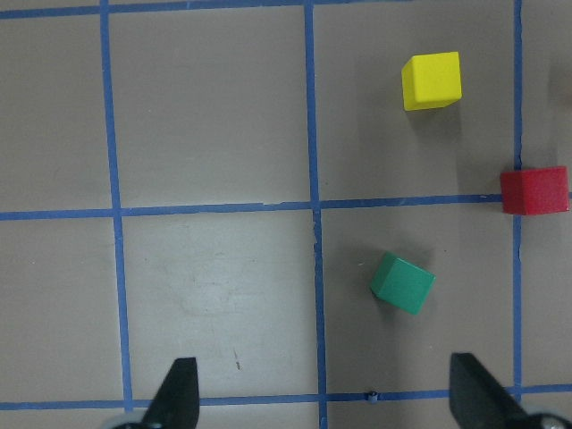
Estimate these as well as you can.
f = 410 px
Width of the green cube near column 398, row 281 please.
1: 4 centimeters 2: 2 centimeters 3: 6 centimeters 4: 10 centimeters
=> 3
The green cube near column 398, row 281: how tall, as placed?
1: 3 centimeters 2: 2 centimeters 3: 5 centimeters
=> 3
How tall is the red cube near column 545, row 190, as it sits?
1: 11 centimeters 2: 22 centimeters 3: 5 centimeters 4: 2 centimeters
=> 3
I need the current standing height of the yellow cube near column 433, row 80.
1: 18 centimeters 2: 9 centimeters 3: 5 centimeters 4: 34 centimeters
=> 3
